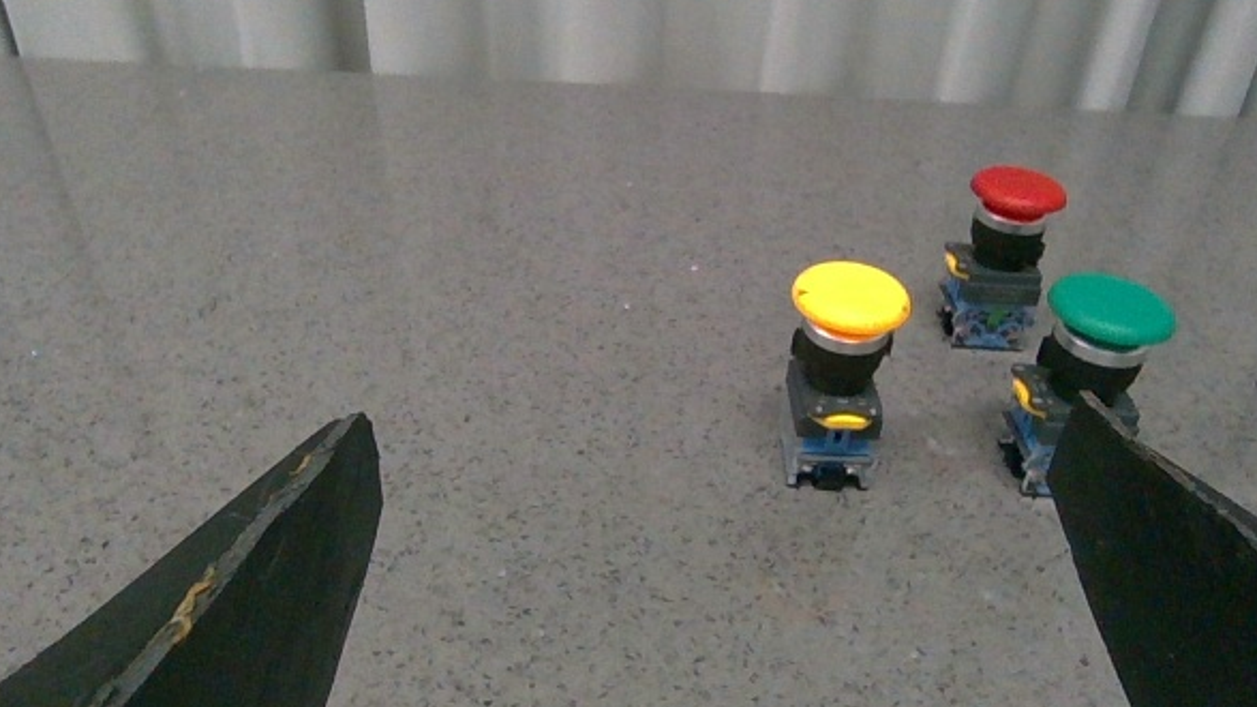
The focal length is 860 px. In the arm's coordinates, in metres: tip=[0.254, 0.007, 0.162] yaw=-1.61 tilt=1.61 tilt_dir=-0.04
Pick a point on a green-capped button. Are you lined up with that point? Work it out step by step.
Green-capped button: at (1112, 311)
Spot straight below the gripper: below the picture
Error right in the picture ≈ 0.153 m
Error up in the picture ≈ 0.155 m
Picture right, in the arm's axes = (cos(yaw), sin(yaw)) = (cos(-1.61), sin(-1.61)) = (-0.039, -0.999)
Picture up, in the arm's axes = (-sin(yaw), cos(yaw)) = (0.999, -0.039)
Move = error right × picture right + error up × picture up = 0.153 × (-0.039, -0.999) + 0.155 × (0.999, -0.039) = (0.149, -0.159) m
Target = tip + move = (0.254, 0.007) + (0.149, -0.159) = (0.403, -0.152) m
Length of the move = √(0.149² + (-0.159)²) = 0.218 m
Lined up (within 0.02 m)? 0.218 ≥ 0.02, so no
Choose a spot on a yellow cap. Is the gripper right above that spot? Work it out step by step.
Yellow cap: at (851, 301)
Spot straight below the gripper: below the picture
Error right in the picture ≈ 0.069 m
Error up in the picture ≈ 0.159 m
Picture right, in the arm's axes = (cos(yaw), sin(yaw)) = (cos(-1.61), sin(-1.61)) = (-0.039, -0.999)
Picture up, in the arm's axes = (-sin(yaw), cos(yaw)) = (0.999, -0.039)
Move = error right × picture right + error up × picture up = 0.069 × (-0.039, -0.999) + 0.159 × (0.999, -0.039) = (0.156, -0.075) m
Target = tip + move = (0.254, 0.007) + (0.156, -0.075) = (0.410, -0.068) m
Length of the move = √(0.156² + (-0.075)²) = 0.173 m
Lined up (within 0.02 m)? 0.173 ≥ 0.02, so no
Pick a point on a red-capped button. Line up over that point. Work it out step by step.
Red-capped button: at (1018, 193)
Spot straight below the gripper: below the picture
Error right in the picture ≈ 0.157 m
Error up in the picture ≈ 0.241 m
Picture right, in the arm's axes = (cos(yaw), sin(yaw)) = (cos(-1.61), sin(-1.61)) = (-0.039, -0.999)
Picture up, in the arm's axes = (-sin(yaw), cos(yaw)) = (0.999, -0.039)
Move = error right × picture right + error up × picture up = 0.157 × (-0.039, -0.999) + 0.241 × (0.999, -0.039) = (0.235, -0.166) m
Target = tip + move = (0.254, 0.007) + (0.235, -0.166) = (0.489, -0.159) m
Length of the move = √(0.235² + (-0.166)²) = 0.288 m
Lined up to begin with (within 0.02 m)? 0.288 ≥ 0.02, so no
